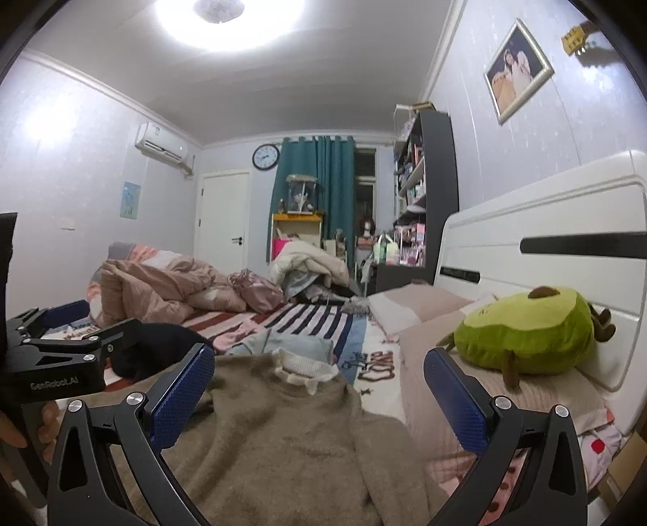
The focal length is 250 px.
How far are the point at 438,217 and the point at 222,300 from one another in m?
1.467

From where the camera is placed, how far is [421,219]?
2191 mm

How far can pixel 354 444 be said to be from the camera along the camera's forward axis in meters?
0.323

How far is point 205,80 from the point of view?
5.986ft

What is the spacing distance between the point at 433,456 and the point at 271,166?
359.6 centimetres

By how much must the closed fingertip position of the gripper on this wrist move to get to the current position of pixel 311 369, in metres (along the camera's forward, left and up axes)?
(0.412, 0.013, -0.175)

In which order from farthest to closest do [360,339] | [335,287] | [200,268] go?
[335,287] → [200,268] → [360,339]

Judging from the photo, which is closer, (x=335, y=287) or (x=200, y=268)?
(x=200, y=268)

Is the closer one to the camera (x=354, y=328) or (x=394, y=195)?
(x=354, y=328)

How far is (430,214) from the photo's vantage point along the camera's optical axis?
5.110 feet

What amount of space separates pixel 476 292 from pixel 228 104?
123.20 inches

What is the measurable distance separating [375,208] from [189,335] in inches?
118.57

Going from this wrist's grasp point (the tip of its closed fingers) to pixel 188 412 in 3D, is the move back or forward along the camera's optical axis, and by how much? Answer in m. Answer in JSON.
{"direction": "back", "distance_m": 0.041}

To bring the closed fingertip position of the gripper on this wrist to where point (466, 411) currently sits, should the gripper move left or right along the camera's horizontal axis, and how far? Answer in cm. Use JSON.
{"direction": "right", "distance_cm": 5.8}

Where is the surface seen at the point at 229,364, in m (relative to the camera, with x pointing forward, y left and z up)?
(0.521, 0.200, -0.202)

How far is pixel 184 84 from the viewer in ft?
5.890

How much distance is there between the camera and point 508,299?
16.99 inches

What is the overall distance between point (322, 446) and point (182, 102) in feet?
11.060

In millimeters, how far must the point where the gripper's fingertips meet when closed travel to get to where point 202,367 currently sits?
62

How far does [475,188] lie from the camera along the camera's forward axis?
1.231 meters

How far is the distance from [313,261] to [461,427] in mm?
2015

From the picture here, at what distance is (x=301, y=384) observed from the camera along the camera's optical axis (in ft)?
1.672

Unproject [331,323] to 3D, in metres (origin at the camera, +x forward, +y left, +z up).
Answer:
(1.183, -0.071, -0.229)

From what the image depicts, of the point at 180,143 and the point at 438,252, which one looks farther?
the point at 180,143

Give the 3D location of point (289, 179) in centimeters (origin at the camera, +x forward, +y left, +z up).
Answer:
(298.5, 34.5, 122.2)

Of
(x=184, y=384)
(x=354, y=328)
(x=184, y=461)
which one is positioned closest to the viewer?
(x=184, y=384)

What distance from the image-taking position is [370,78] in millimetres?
1888
